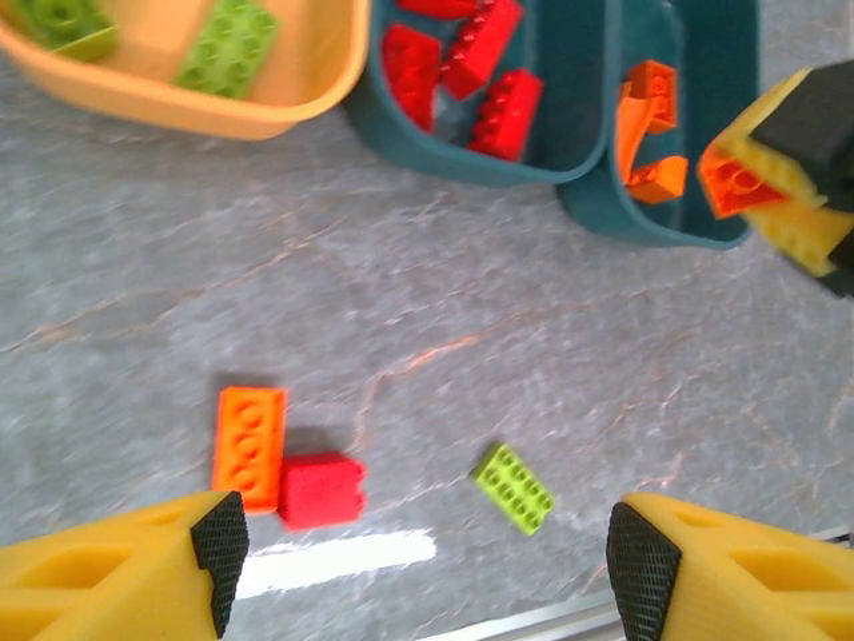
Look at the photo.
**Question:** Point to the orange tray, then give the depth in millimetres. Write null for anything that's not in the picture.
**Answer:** (x=174, y=114), 237 millimetres

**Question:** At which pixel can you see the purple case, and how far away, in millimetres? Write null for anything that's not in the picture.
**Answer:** null

